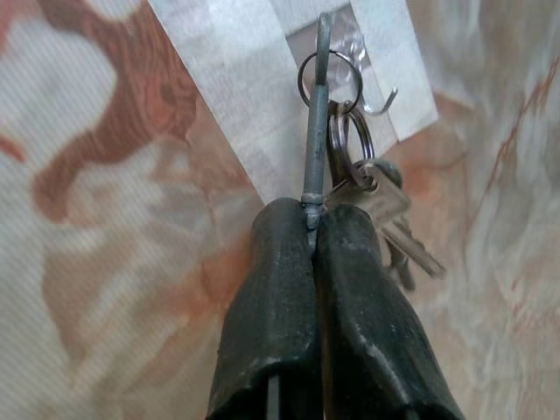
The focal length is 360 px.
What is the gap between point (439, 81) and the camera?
0.527ft

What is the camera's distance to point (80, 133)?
8.6 cm

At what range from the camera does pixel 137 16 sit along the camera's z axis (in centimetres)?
9.0

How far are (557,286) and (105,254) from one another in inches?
14.15

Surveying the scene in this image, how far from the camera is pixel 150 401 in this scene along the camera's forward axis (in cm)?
10.1

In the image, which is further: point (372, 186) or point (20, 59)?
point (372, 186)

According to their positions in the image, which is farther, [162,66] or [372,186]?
[372,186]

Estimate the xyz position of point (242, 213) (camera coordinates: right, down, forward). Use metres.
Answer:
(-0.012, 0.002, 0.112)

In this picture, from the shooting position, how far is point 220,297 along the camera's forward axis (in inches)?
4.38

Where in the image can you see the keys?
(397, 229)

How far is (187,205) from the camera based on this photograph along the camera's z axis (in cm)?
10.3

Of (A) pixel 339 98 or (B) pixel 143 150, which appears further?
(A) pixel 339 98

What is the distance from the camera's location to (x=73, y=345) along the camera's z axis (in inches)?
3.50

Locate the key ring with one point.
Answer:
(330, 79)

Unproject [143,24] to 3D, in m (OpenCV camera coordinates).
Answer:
(-0.035, -0.047, 0.091)

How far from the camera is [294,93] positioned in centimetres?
11.5

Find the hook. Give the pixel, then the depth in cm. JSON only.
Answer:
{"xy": [380, 112], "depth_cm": 13.7}

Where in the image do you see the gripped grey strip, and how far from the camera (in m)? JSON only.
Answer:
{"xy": [317, 122], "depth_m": 0.113}

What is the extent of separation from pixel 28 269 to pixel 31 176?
0.022 meters

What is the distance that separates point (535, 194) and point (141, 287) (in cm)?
26.6
